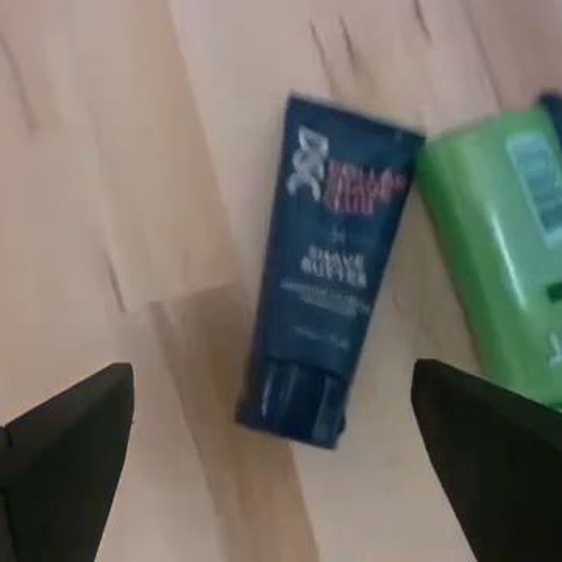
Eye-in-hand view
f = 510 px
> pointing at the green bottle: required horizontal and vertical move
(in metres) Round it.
Move 0.07 meters right and 0.01 meters up to align with the green bottle.
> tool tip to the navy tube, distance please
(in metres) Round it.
It's 0.04 meters.
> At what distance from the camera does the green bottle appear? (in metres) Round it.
Approximately 0.13 meters.
